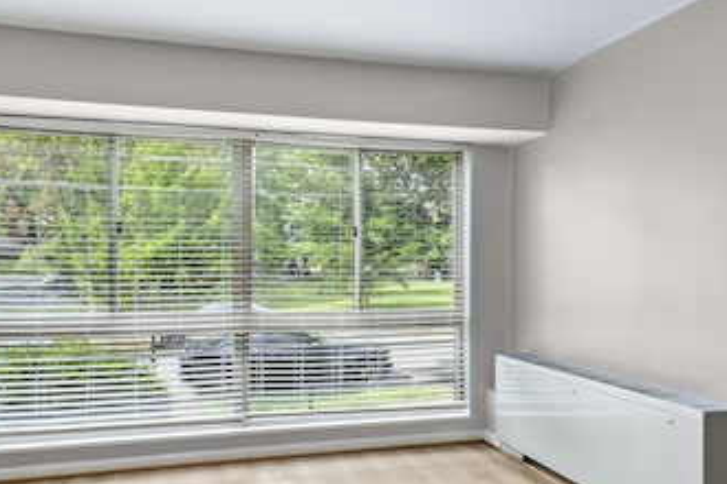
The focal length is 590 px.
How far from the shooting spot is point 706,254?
2.97m

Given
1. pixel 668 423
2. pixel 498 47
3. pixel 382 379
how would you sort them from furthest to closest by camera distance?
pixel 382 379 > pixel 498 47 > pixel 668 423

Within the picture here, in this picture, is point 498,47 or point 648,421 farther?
point 498,47

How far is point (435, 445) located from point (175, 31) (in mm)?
3284

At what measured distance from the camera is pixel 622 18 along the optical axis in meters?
3.27

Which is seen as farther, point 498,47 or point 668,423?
point 498,47

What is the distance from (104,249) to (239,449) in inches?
63.2

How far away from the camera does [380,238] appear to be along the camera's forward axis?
4389 mm

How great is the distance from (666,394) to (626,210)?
1.05 metres

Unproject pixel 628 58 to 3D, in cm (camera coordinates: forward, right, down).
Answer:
(349, 149, -104)

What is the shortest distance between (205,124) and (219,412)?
1.94 m

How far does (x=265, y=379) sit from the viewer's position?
4091 mm

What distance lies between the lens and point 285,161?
4.16 metres

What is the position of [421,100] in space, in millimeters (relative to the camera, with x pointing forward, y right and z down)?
(3929, 365, -923)

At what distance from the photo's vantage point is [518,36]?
11.4 ft

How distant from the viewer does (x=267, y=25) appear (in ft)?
10.5

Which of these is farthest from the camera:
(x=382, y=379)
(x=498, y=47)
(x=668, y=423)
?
(x=382, y=379)

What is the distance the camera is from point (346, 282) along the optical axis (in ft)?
14.1

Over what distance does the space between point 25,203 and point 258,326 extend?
1.68 m

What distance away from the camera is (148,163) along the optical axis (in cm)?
382

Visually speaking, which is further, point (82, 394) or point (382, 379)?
point (382, 379)

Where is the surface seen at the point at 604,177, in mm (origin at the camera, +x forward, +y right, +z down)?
(3678, 1433, -385)

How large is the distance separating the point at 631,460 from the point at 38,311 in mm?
3463
